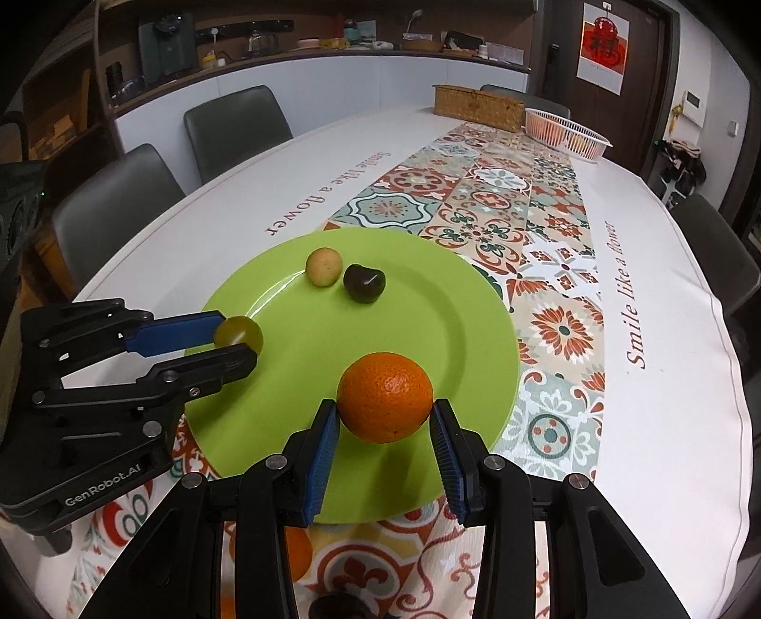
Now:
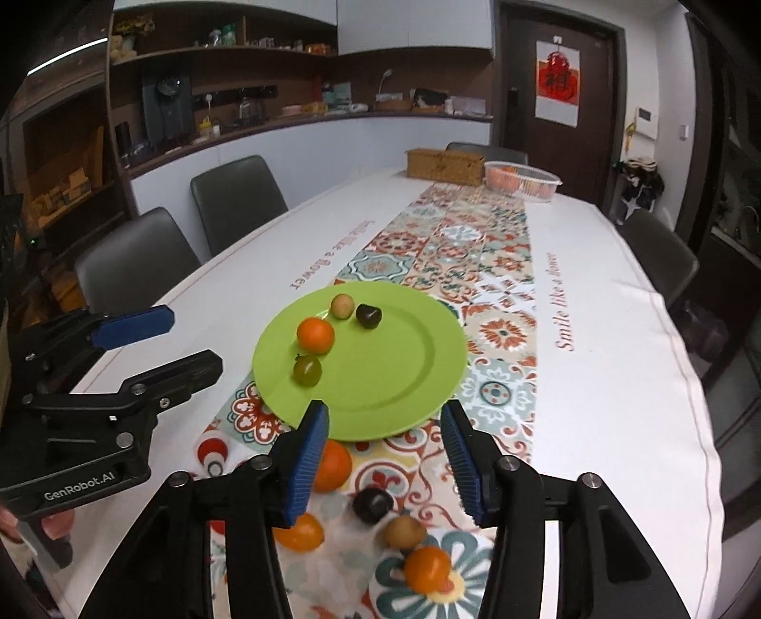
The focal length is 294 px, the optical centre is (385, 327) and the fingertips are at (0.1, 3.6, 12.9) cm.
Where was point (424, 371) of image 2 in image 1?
[450, 382]
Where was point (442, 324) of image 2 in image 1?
[479, 305]
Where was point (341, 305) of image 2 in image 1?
[322, 265]
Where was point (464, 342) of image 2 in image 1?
[514, 338]
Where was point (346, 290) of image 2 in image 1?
[334, 242]
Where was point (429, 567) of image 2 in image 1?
out of view
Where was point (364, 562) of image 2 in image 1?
out of view
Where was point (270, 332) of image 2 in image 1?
[225, 293]
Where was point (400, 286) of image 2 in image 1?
[418, 238]
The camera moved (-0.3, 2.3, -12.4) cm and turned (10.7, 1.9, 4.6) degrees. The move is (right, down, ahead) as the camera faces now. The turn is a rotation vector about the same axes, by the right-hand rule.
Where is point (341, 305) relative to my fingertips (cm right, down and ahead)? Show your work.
Same point in image 1: (322, 265)
Lens distortion: small
Corrected for the turn = (322, 265) rotated by (-10.7, -1.9, -4.6) degrees = (311, 326)
Shift in x = 311 - 341 = -30 px
Pixels from centre = 311 - 385 = -74 px
Depth = (focal length · move right - pixels from centre · move ahead) / shift = (294 · (-0.3) - (-74) · (-12.4)) / (-30) = (-88.2 - 917.6) / (-30) = -1005.8 / (-30) = 33.5 cm
Right of the camera = (x - centre x) · depth / focal length = (341 - 385) · 33.5 / 294 = -5.0 cm
Down from the camera = (y - centre y) · depth / focal length = (305 - 327) · 33.5 / 294 = -2.5 cm
Offset = (right, down, depth) - fingertips = (-5.0, -2.5, 33.5) - (0.1, 3.6, 12.9) = (-5.1, -6.1, 20.6) cm
Between the fingers? no
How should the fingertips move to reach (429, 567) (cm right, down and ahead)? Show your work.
Same point in image 1: out of view, so can't triangulate
Estimated depth ≈ 13.5 cm
Right of the camera ≈ 2.7 cm
Down from the camera ≈ 14.8 cm
Offset = (right, down, depth) - fingertips = (2.7, 14.8, 13.5) - (0.1, 3.6, 12.9) = (2.6, 11.2, 0.6) cm
Between the fingers? no
